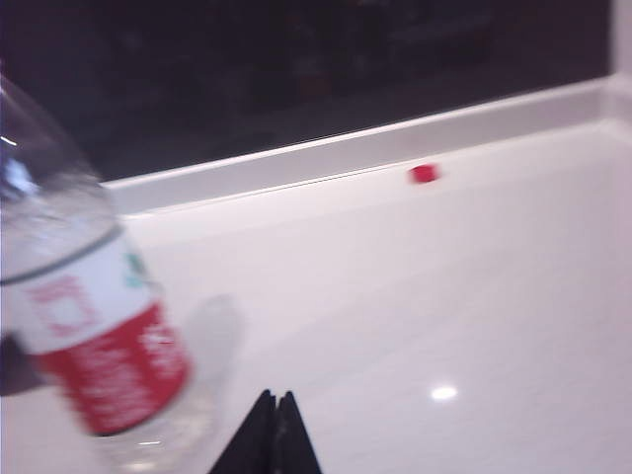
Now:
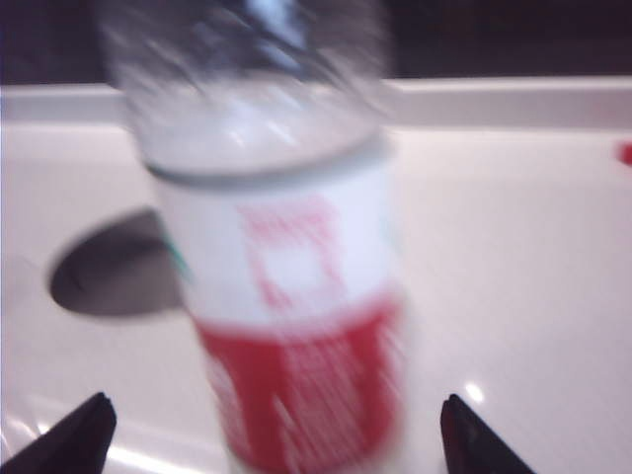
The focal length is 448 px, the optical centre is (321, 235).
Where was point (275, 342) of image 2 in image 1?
[71, 355]
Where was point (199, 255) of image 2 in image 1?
[14, 321]
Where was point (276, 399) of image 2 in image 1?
[83, 388]
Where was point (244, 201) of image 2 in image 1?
[24, 288]
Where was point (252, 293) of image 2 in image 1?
[47, 333]
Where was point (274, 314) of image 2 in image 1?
[64, 340]
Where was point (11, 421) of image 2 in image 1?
out of view
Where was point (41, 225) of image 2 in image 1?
out of view
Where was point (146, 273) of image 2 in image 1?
hidden
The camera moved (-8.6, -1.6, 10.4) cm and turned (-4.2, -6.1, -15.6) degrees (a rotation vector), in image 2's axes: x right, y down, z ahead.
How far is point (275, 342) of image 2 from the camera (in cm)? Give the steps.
Match in image 1: (71, 355)
Lens distortion: small
With the camera's turn undone = (71, 355) rotated by (4.2, 6.1, 15.6) degrees = (115, 255)
Parallax in x = 115 - 275 = -160 px
Pixels from centre = 115 - 321 = -206 px
Depth = (focal length * move right - pixels from centre * move ahead) / parallax = (448 * (-8.6) - (-206) * 10.4) / (-160) = (-3852.8 - (-2142.4)) / (-160) = -1710.4 / (-160) = 10.7 cm
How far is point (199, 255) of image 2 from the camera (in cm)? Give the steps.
Match in image 1: (14, 321)
Lens distortion: small
With the camera's turn undone = (14, 321) rotated by (4.2, 6.1, 15.6) degrees = (74, 210)
Parallax in x = 74 - 199 = -125 px
Pixels from centre = 74 - 321 = -247 px
Depth = (focal length * move right - pixels from centre * move ahead) / parallax = (448 * (-8.6) - (-247) * 10.4) / (-125) = (-3852.8 - (-2568.8)) / (-125) = -1284 / (-125) = 10.3 cm
